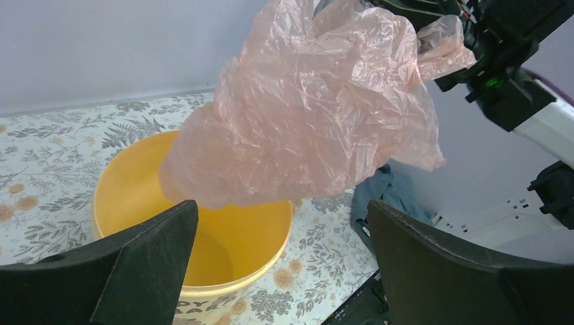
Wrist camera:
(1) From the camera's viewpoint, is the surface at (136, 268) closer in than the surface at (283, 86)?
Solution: Yes.
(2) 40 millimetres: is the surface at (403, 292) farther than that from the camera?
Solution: Yes.
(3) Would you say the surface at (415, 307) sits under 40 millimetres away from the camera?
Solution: No.
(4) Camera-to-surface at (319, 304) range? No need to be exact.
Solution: 575 millimetres.
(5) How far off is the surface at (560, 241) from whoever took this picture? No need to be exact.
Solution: 702 millimetres.
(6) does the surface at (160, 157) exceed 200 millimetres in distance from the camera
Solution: Yes.
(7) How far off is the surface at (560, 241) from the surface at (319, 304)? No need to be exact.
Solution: 621 millimetres.
